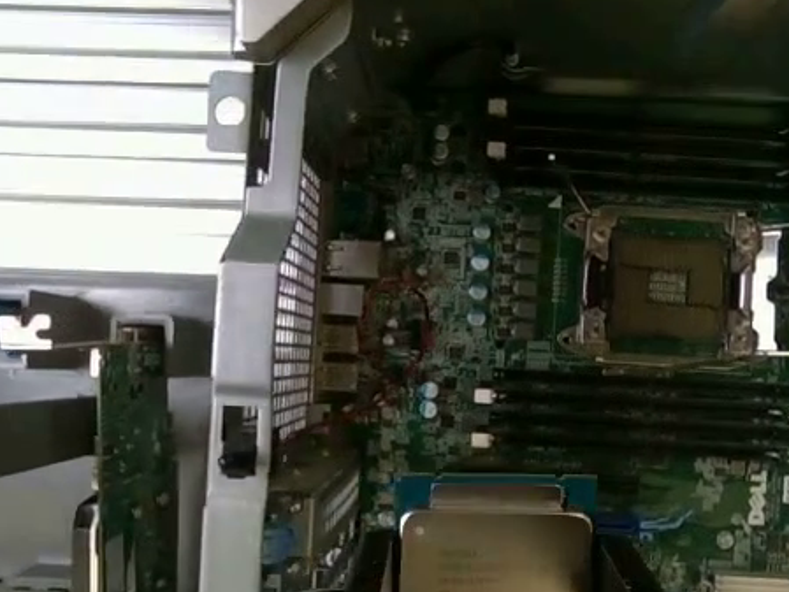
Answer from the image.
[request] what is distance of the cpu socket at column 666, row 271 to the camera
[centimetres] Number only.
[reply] 34.0
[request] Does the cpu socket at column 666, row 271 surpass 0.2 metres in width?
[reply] nope
